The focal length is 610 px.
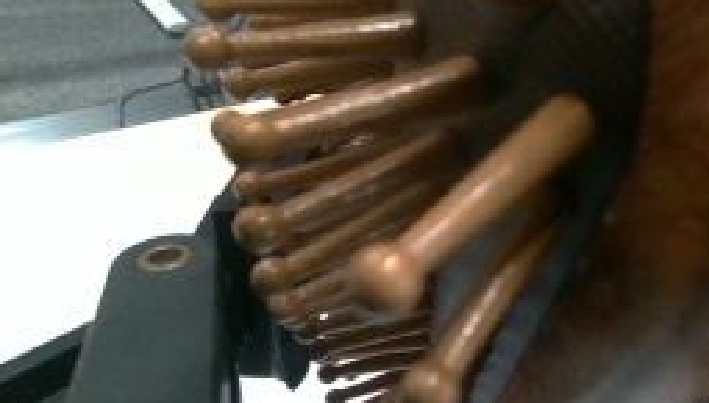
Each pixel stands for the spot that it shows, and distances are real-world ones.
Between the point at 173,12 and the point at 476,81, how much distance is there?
74.19 inches

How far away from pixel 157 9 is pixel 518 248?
6.173ft

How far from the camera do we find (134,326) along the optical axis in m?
0.07

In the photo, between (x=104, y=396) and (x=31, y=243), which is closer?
(x=104, y=396)

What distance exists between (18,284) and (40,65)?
125.9 cm

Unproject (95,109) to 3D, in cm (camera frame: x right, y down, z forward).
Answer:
(-56.8, -20.2, 139.3)

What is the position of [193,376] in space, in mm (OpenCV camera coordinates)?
(-17, 19, 65)

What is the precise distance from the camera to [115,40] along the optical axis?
160.6 centimetres

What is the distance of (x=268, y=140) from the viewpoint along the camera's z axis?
65mm

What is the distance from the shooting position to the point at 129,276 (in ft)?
0.27

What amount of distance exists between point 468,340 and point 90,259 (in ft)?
1.13

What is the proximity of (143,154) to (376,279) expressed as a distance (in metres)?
0.42

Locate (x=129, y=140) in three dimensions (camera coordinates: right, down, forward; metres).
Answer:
(-0.161, -0.044, 0.451)

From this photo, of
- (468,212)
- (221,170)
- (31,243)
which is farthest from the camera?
(221,170)

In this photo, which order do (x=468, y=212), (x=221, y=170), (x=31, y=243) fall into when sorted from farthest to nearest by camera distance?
(x=221, y=170), (x=31, y=243), (x=468, y=212)

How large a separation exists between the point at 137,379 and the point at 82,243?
33.7 centimetres

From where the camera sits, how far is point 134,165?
0.43m

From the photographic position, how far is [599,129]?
55mm

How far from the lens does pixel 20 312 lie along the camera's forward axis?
326 millimetres

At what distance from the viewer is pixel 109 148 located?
43.8 centimetres

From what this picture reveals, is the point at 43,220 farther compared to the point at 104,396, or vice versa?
the point at 43,220

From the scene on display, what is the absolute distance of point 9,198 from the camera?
37.9 centimetres

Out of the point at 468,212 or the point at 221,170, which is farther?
the point at 221,170
